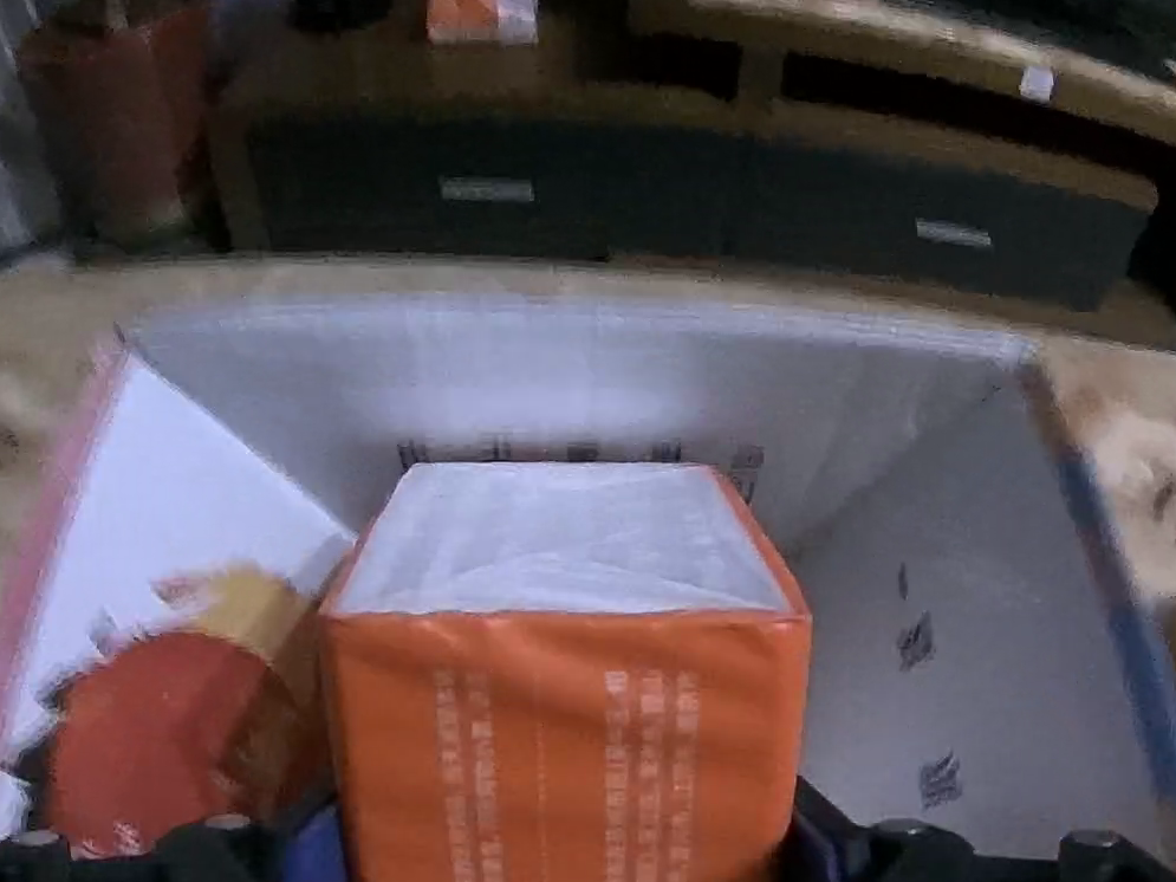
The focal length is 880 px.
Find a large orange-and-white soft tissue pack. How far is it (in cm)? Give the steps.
Pixel: (570, 657)
Endpoints: (335, 741), (798, 746)
Size in the image = sqrt((798 - 335)^2 + (746 - 741)^2) = 463 px
Physical size ≈ 5.2 cm
Distance from the camera = focal length * physical size / size in the image = 880 * 5.2 / 463 = 9.9 cm
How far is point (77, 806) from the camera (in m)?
0.124
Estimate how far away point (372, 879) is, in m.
0.099
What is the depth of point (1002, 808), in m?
0.156
